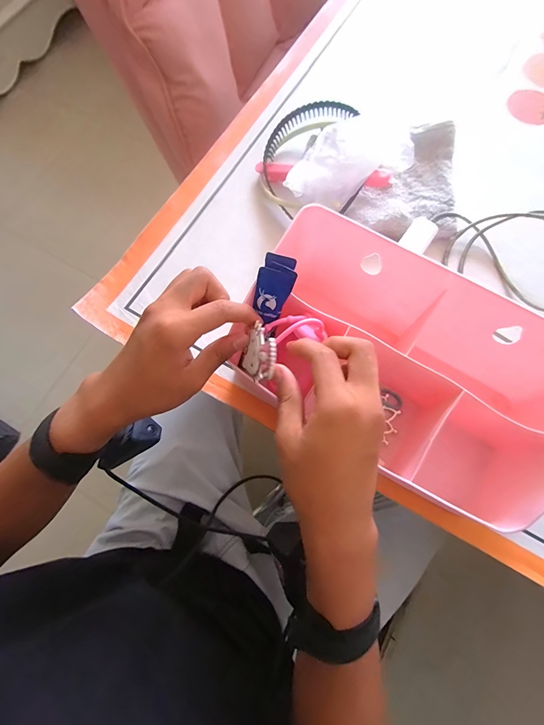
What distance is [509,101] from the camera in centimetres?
46.1

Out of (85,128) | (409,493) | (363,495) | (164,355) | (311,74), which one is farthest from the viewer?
(85,128)

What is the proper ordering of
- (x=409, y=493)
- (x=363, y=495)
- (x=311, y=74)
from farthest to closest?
(x=311, y=74), (x=409, y=493), (x=363, y=495)

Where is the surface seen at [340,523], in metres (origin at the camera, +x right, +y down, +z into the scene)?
(0.042, 0.099, 0.203)

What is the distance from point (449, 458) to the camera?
0.32 meters

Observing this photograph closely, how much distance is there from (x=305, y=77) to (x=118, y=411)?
512 millimetres

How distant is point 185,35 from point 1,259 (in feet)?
4.29

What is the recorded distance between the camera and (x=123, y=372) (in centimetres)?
23.9

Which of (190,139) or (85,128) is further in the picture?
(85,128)

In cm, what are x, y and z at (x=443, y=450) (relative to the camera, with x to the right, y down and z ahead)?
(16.9, 8.6, 32.5)

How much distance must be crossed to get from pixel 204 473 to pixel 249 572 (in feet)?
0.47

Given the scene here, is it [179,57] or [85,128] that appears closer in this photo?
[179,57]

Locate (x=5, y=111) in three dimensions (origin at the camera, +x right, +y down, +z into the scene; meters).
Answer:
(-1.133, -1.067, 1.403)

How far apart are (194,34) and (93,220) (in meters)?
1.16

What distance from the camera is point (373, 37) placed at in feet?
1.59

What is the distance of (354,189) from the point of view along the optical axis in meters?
0.35

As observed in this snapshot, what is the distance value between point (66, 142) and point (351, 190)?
1.58 m

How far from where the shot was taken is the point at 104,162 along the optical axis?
1.39 meters

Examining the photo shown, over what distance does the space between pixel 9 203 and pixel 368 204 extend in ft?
5.00

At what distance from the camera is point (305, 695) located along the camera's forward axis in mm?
255

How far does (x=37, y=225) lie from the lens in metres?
1.34

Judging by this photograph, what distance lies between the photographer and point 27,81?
4.673 feet

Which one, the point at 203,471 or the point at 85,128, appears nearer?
the point at 203,471
